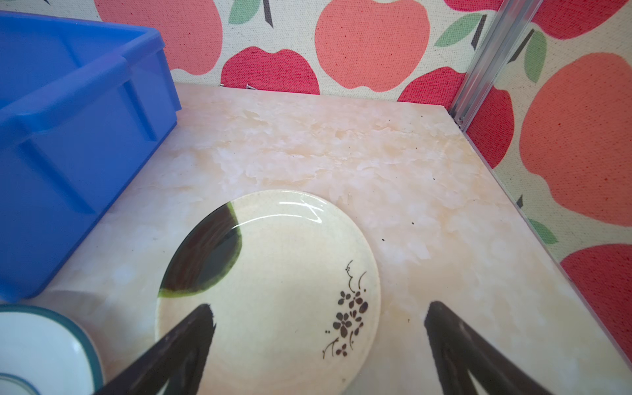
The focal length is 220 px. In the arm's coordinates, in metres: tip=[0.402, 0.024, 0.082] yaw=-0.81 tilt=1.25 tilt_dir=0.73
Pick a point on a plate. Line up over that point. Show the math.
Plate: pixel (275, 259)
Spot straight below the gripper: (308, 351)
Error right in the picture ≈ -0.028 m
Error up in the picture ≈ 0.059 m
Picture right, in the arm's axes = (cos(yaw), sin(yaw)) = (cos(-0.81), sin(-0.81)) = (0.689, -0.724)
Picture up, in the arm's axes = (-sin(yaw), cos(yaw)) = (0.724, 0.689)
Move = error right · picture right + error up · picture up = -0.028 · (0.689, -0.724) + 0.059 · (0.724, 0.689) = (0.023, 0.061) m
Goal = tip + move = (0.402, 0.024) + (0.023, 0.061) = (0.425, 0.085) m
Length of the move = √(0.023² + 0.061²) = 0.065 m
Lined up before moving (within 0.02 m)? 0.065 ≥ 0.02, so no
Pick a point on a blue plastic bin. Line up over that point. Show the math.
Blue plastic bin: pixel (91, 103)
Spot straight below the gripper: (308, 351)
Error right in the picture ≈ -0.160 m
Error up in the picture ≈ 0.121 m
Picture right, in the arm's axes = (cos(yaw), sin(yaw)) = (cos(-0.81), sin(-0.81)) = (0.689, -0.724)
Picture up, in the arm's axes = (-sin(yaw), cos(yaw)) = (0.724, 0.689)
Move = error right · picture right + error up · picture up = -0.160 · (0.689, -0.724) + 0.121 · (0.724, 0.689) = (-0.023, 0.199) m
Goal = tip + move = (0.402, 0.024) + (-0.023, 0.199) = (0.379, 0.223) m
Length of the move = √((-0.023)² + 0.199²) = 0.200 m
Lined up before moving (within 0.02 m)? 0.200 ≥ 0.02, so no
